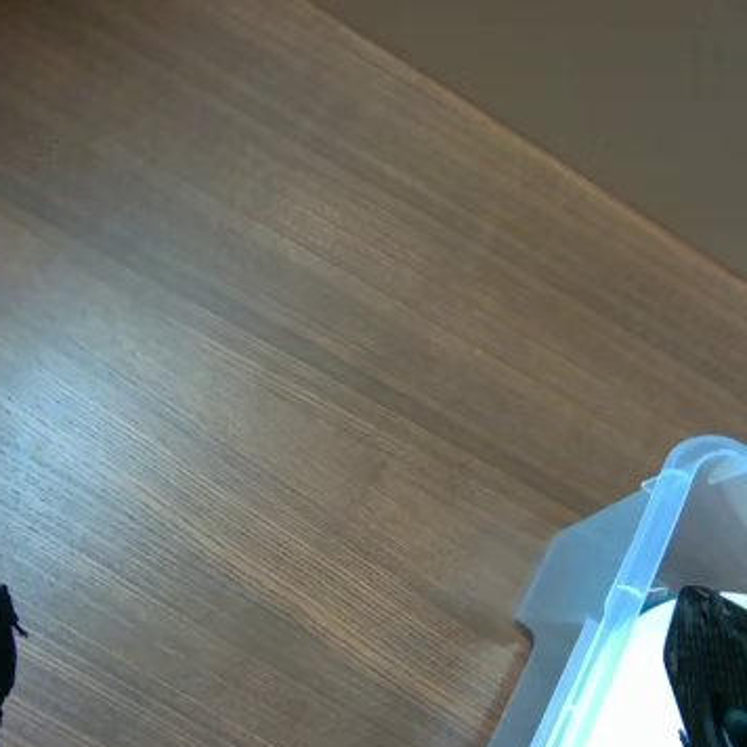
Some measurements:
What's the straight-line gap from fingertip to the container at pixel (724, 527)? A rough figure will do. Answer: 30 cm
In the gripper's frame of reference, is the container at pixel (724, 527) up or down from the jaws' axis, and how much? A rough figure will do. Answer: 14 cm down
